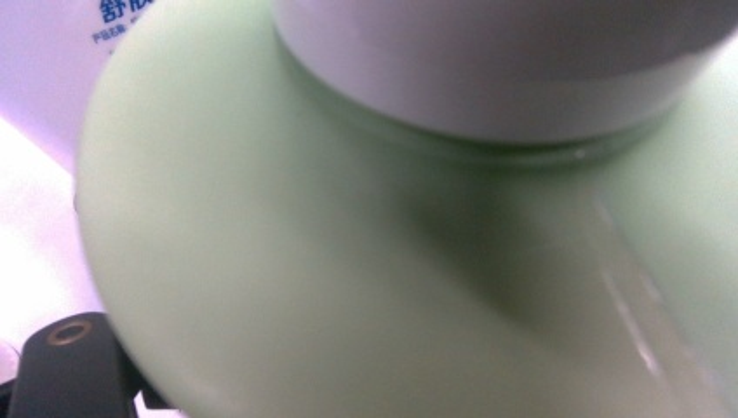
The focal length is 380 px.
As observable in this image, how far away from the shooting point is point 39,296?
8.41 inches

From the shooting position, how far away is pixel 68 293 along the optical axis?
0.706 ft

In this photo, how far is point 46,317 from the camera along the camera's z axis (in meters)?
0.208

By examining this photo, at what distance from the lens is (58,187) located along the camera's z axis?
0.820 feet
